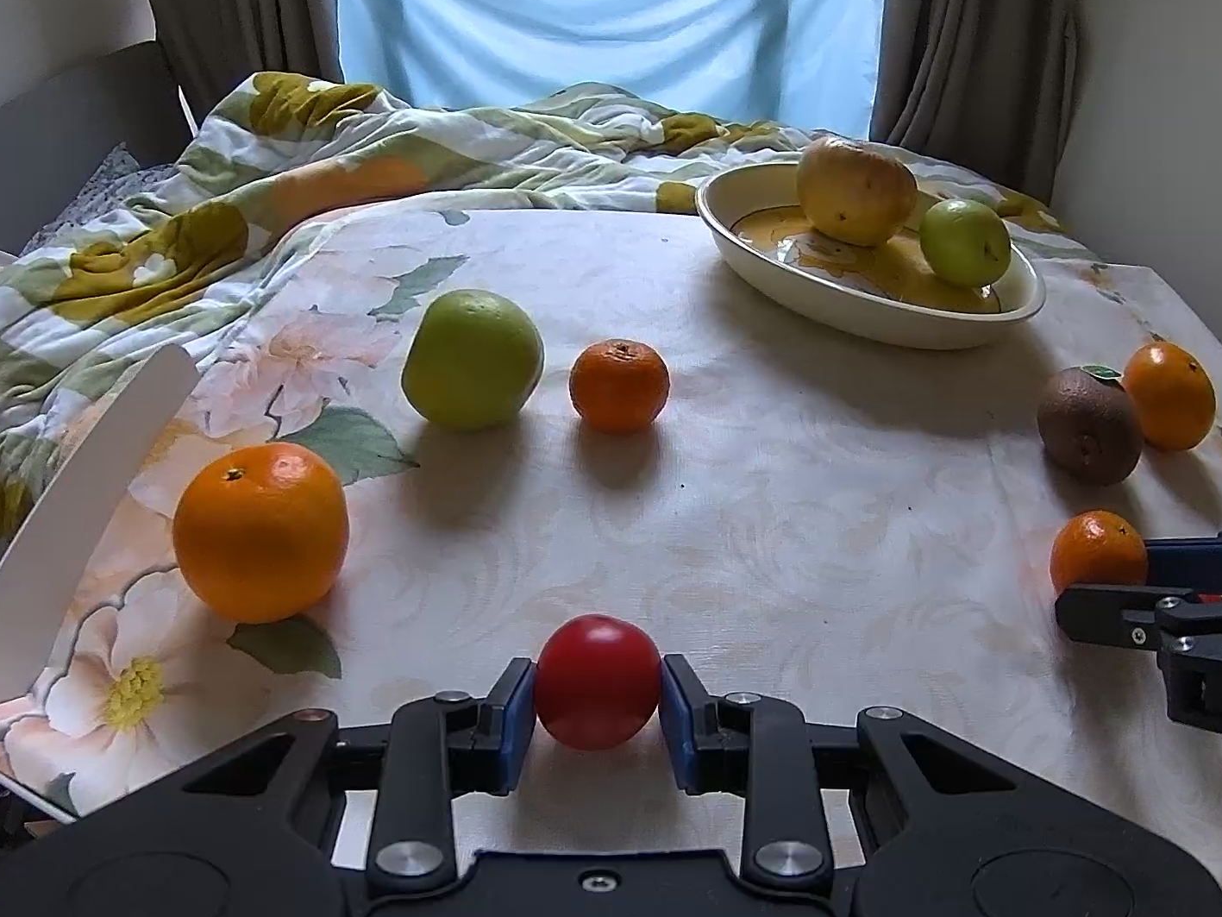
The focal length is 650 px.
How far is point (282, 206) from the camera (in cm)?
74.8
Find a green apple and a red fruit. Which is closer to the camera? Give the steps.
Green apple: at (965, 241), depth ~ 27.3 cm
Red fruit: at (596, 670), depth ~ 13.4 cm
Depths: 13.4 < 27.3
Closer to the camera: red fruit
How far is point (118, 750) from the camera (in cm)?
14.6
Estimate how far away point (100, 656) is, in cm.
16.7
